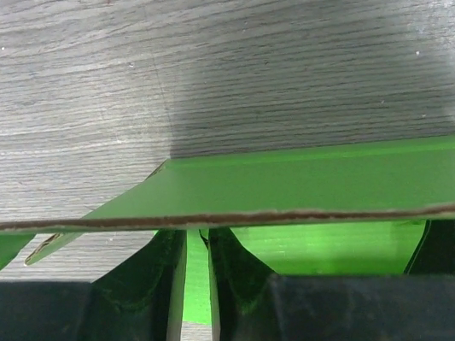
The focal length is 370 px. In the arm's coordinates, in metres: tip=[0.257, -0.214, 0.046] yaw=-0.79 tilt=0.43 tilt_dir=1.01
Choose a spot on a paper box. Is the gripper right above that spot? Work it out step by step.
Paper box: pixel (376, 208)
Spot straight below the gripper: (203, 185)
Offset right in the picture ≈ 0.040 m
Offset up in the picture ≈ 0.050 m, ignoring height (the point only appears below the landing spot because of the viewpoint)
Picture right, in the arm's axes = (cos(yaw), sin(yaw)) = (cos(-0.79), sin(-0.79)) = (0.704, -0.710)
Picture up, in the arm's axes = (-sin(yaw), cos(yaw)) = (0.710, 0.704)
Move = offset right × picture right + offset up × picture up = 0.040 × (0.704, -0.710) + 0.050 × (0.710, 0.704) = (0.064, 0.007) m
Goal = tip + move = (0.257, -0.214) + (0.064, 0.007) = (0.321, -0.207) m
Length of the move = √(0.064² + 0.007²) = 0.064 m
Lined up (within 0.02 m)? 0.064 ≥ 0.02, so no
